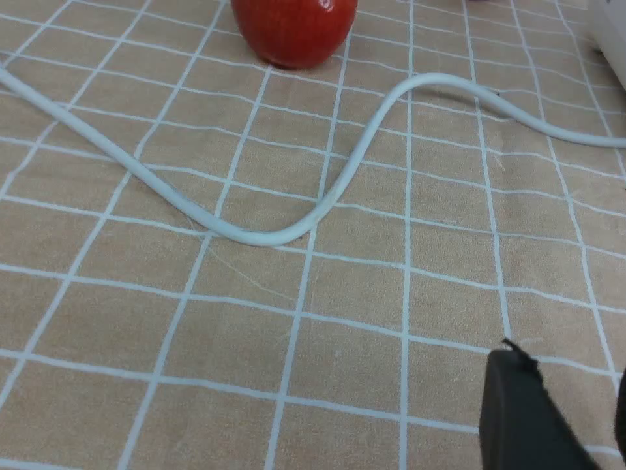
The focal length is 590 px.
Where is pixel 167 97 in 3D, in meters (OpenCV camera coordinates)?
(-0.080, -0.076, 0.331)

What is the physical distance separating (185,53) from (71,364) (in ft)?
0.74

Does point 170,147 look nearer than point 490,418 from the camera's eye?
No

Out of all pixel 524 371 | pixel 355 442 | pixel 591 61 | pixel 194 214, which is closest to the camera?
pixel 524 371

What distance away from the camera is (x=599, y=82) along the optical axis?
0.48 m

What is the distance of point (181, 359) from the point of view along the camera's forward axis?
0.22m

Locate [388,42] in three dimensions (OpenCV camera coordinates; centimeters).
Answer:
(5.8, -14.7, 45.1)

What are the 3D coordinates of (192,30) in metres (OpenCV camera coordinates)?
(-0.078, -0.133, 0.392)

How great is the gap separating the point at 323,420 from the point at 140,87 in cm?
21.3

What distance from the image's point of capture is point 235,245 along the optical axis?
10.42 inches

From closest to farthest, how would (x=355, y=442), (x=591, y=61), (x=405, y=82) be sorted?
(x=355, y=442) → (x=405, y=82) → (x=591, y=61)

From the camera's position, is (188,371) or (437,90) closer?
(188,371)

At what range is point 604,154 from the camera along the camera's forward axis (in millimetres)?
382

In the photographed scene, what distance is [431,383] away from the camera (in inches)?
9.29

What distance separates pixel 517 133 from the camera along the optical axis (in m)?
0.39

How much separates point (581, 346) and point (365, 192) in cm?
13.1

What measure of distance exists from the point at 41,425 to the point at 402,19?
0.41 metres

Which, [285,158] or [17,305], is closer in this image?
[17,305]

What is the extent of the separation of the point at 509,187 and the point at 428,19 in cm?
21.2

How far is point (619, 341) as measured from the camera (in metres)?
0.26

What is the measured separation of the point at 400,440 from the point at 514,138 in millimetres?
239

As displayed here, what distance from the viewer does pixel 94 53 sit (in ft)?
1.12

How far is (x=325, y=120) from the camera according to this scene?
356mm
